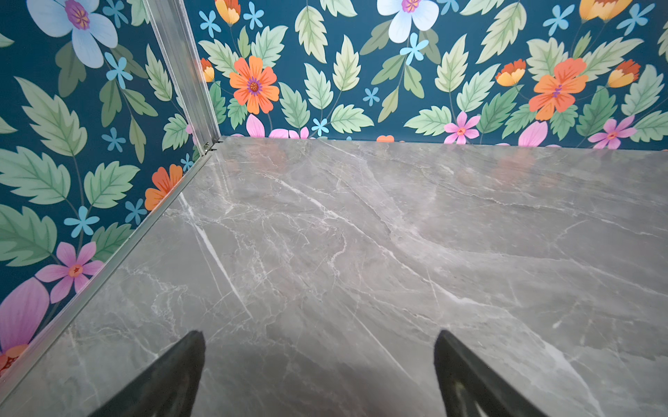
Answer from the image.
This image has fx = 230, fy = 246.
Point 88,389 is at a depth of 15.4 centimetres.
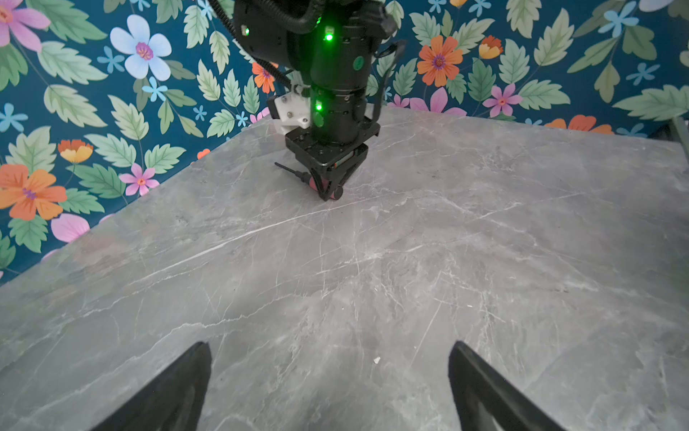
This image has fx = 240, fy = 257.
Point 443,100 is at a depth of 54.2 centimetres.
